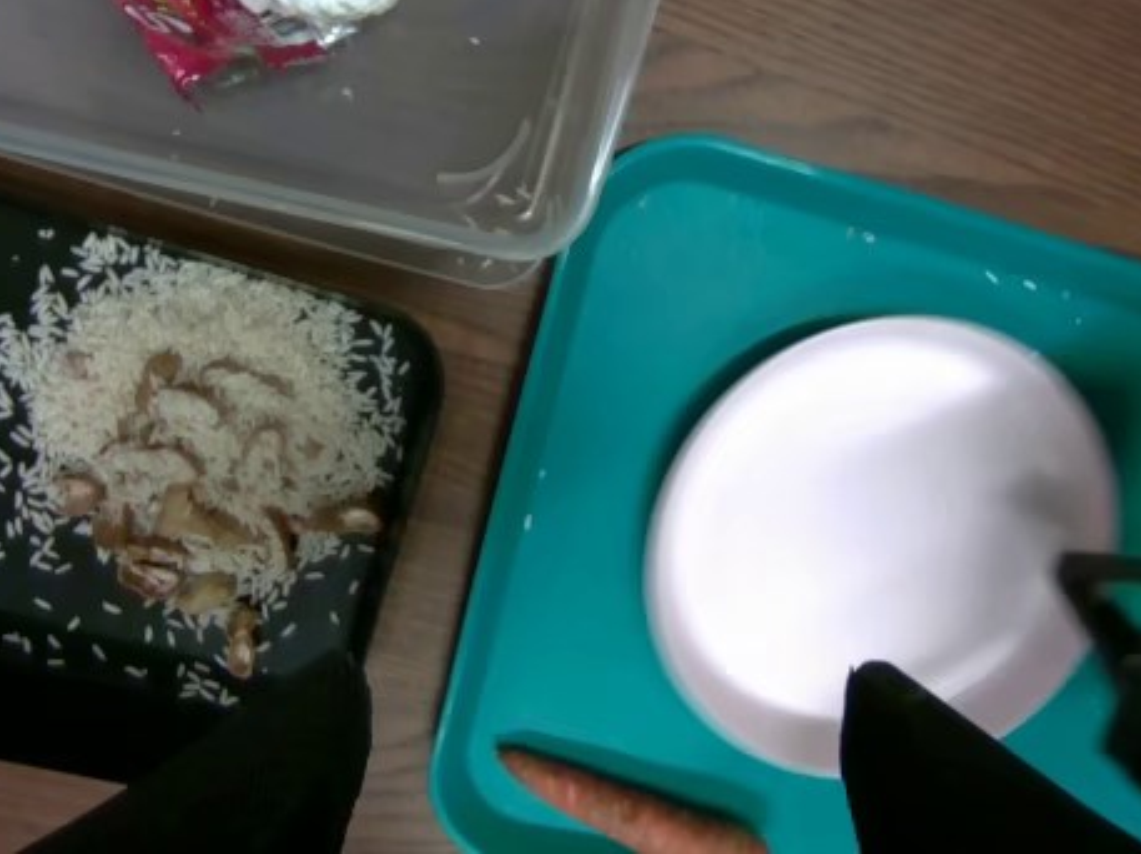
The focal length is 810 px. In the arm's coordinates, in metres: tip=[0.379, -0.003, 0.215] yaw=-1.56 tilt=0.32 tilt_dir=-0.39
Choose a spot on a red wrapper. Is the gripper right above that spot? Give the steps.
Red wrapper: at (215, 43)
Going straight down, the gripper lands at: (533, 403)
Gap right in the picture ~ -0.094 m
Gap up in the picture ~ 0.113 m
Picture right, in the arm's axes = (cos(yaw), sin(yaw)) = (cos(-1.56), sin(-1.56)) = (0.011, -1.000)
Picture up, in the arm's axes = (-sin(yaw), cos(yaw)) = (1.000, 0.011)
Move = gap right * picture right + gap up * picture up = -0.094 * (0.011, -1.000) + 0.113 * (1.000, 0.011) = (0.112, 0.095) m
Target = tip + move = (0.379, -0.003) + (0.112, 0.095) = (0.491, 0.092) m
Length of the move = sqrt(0.112**2 + 0.095**2) = 0.147 m
Lined up (within 0.02 m)? 0.147 >= 0.02, so no
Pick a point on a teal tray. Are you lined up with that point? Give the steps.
Teal tray: at (747, 250)
Going straight down, the gripper lands at: (533, 403)
Gap right in the picture ~ 0.081 m
Gap up in the picture ~ 0.057 m
Picture right, in the arm's axes = (cos(yaw), sin(yaw)) = (cos(-1.56), sin(-1.56)) = (0.011, -1.000)
Picture up, in the arm's axes = (-sin(yaw), cos(yaw)) = (1.000, 0.011)
Move = gap right * picture right + gap up * picture up = 0.081 * (0.011, -1.000) + 0.057 * (1.000, 0.011) = (0.058, -0.080) m
Target = tip + move = (0.379, -0.003) + (0.058, -0.080) = (0.437, -0.083) m
Length of the move = sqrt(0.058**2 + (-0.080)**2) = 0.099 m
Lined up (within 0.02 m)? 0.099 >= 0.02, so no
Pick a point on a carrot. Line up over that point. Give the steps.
Carrot: at (597, 805)
Going straight down, the gripper lands at: (533, 403)
Gap right in the picture ~ 0.027 m
Gap up in the picture ~ -0.169 m
Picture right, in the arm's axes = (cos(yaw), sin(yaw)) = (cos(-1.56), sin(-1.56)) = (0.011, -1.000)
Picture up, in the arm's axes = (-sin(yaw), cos(yaw)) = (1.000, 0.011)
Move = gap right * picture right + gap up * picture up = 0.027 * (0.011, -1.000) + (-0.169) * (1.000, 0.011) = (-0.169, -0.029) m
Target = tip + move = (0.379, -0.003) + (-0.169, -0.029) = (0.210, -0.032) m
Length of the move = sqrt((-0.169)**2 + (-0.029)**2) = 0.171 m
Lined up to begin with (within 0.02 m)? 0.171 >= 0.02, so no
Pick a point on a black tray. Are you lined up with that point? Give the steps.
Black tray: at (76, 717)
Going straight down, the gripper lands at: (533, 403)
Gap right in the picture ~ -0.174 m
Gap up in the picture ~ -0.123 m
Picture right, in the arm's axes = (cos(yaw), sin(yaw)) = (cos(-1.56), sin(-1.56)) = (0.011, -1.000)
Picture up, in the arm's axes = (-sin(yaw), cos(yaw)) = (1.000, 0.011)
Move = gap right * picture right + gap up * picture up = -0.174 * (0.011, -1.000) + (-0.123) * (1.000, 0.011) = (-0.125, 0.173) m
Target = tip + move = (0.379, -0.003) + (-0.125, 0.173) = (0.254, 0.170) m
Length of the move = sqrt((-0.125)**2 + 0.173**2) = 0.213 m
Lined up (within 0.02 m)? 0.213 >= 0.02, so no
